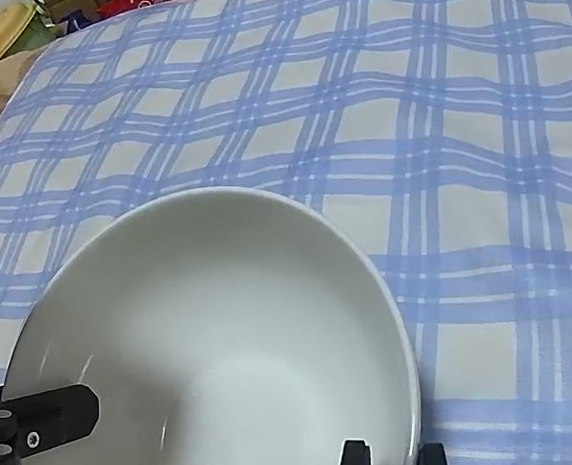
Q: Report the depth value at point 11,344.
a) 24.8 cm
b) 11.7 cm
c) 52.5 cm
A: a)
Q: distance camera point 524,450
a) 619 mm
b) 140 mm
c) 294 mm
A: b)
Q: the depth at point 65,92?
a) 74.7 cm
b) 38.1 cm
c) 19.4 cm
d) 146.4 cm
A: b)
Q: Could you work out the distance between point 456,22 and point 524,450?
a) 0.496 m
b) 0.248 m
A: b)
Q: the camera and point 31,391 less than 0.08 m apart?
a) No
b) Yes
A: a)
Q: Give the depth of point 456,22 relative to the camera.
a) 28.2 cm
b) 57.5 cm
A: a)
